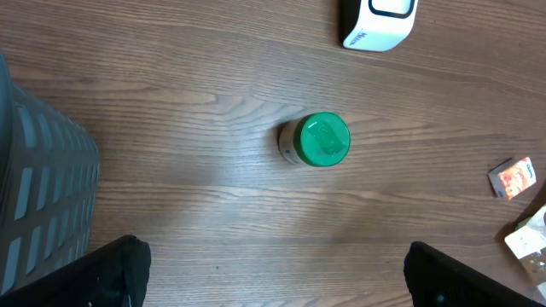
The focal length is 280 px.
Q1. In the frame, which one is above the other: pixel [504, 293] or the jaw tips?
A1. the jaw tips

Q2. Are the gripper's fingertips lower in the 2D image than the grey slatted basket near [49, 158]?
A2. yes

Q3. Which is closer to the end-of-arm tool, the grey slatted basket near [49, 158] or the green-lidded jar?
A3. grey slatted basket

